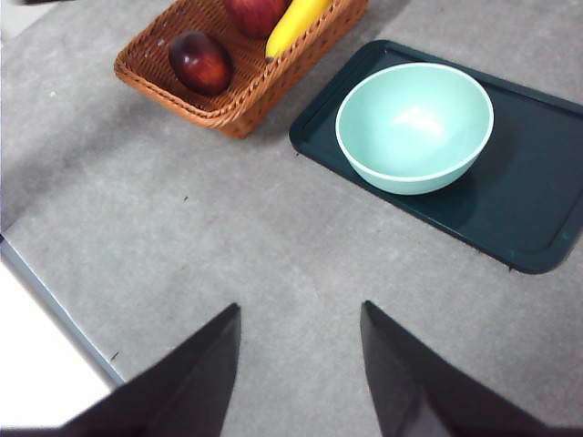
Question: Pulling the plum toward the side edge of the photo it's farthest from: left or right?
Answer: right

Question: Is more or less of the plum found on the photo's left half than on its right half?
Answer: more

